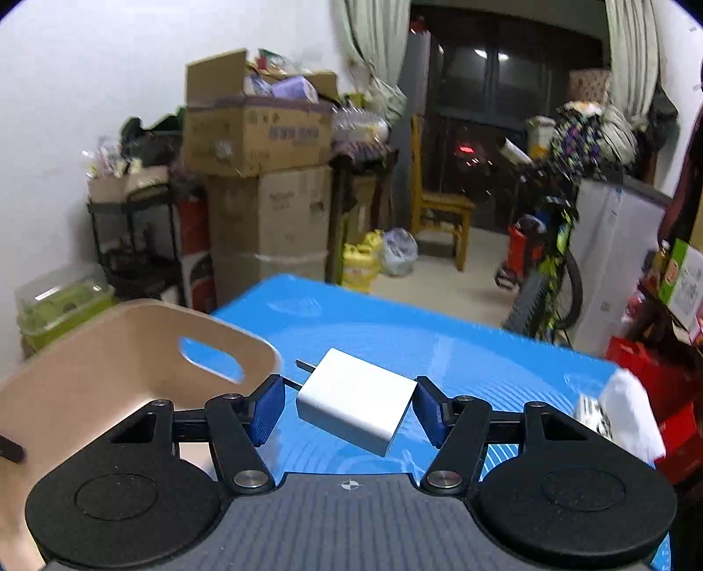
Q: Say the depth of pixel (341, 69). A rough figure will do.
A: 64 inches
Q: Say the depth of pixel (528, 291). A rough figure will do.
A: 25 inches
Q: Say the depth of the tissue pack near (619, 413). A rough figure will do.
A: 9 inches
Q: Say the depth of the charger near (356, 406). A rough figure will do.
A: 5 inches
Q: Say the depth of pixel (587, 351). A rough figure will do.
A: 48 inches
Q: Say the depth of the mat near (439, 342). A rough figure will do.
A: 19 inches
